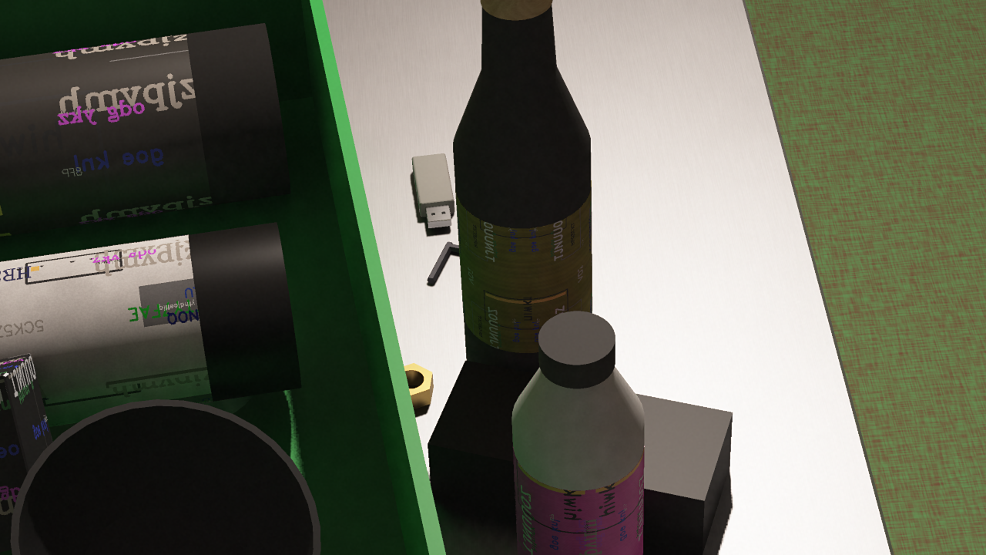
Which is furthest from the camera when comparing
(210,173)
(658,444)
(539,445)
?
(210,173)

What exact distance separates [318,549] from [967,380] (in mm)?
1185

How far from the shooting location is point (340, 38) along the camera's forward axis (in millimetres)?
1252

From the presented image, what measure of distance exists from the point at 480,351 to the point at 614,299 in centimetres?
9.8

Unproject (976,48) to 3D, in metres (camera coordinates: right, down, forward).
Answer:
(0.506, -0.239, 2.312)

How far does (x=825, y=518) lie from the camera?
97.5cm

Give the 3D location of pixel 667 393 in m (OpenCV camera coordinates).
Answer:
(0.082, 0.054, 1.035)

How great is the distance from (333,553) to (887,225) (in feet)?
4.072

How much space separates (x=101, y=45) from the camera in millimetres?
1160

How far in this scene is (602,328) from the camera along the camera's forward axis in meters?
0.860

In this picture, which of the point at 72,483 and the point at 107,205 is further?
the point at 107,205

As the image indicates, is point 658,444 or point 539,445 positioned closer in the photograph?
point 539,445

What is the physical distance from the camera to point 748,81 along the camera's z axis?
120.9 cm

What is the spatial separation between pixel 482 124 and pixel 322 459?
0.182 metres

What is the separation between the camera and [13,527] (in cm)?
85.6

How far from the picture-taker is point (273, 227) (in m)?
0.988

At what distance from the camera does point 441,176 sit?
3.750ft
